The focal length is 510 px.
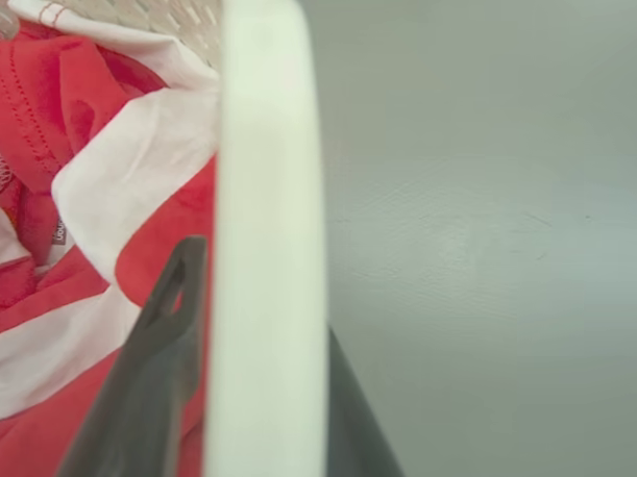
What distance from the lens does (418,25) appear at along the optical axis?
0.190 metres

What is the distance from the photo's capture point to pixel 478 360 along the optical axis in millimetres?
183

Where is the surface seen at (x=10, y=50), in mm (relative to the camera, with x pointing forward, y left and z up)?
(140, 91, 56)

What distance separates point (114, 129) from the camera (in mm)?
132

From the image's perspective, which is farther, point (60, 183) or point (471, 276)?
point (471, 276)

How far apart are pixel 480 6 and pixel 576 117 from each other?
52 mm

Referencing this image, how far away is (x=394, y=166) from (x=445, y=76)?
0.037 m

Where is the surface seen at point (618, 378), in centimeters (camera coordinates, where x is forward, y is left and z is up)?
(18.0, -9.9, -4.7)

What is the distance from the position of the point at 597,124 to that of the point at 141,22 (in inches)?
6.15

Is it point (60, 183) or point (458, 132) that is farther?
point (458, 132)

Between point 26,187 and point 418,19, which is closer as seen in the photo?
point 26,187

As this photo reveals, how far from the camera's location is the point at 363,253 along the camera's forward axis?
0.187 m

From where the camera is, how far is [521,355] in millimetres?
182

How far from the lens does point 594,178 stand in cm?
18.4

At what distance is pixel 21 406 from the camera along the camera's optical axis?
0.138 m

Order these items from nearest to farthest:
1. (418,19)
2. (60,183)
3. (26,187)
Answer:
(60,183)
(26,187)
(418,19)

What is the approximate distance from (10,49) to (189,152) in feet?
0.211

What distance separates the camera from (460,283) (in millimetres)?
185

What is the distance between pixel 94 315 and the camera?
0.480 ft

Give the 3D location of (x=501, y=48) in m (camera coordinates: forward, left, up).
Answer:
(0.188, -0.065, 0.068)

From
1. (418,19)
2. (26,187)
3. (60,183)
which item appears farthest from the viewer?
(418,19)

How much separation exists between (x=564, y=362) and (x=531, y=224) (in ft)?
0.158

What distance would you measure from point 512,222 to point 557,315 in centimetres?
3.5
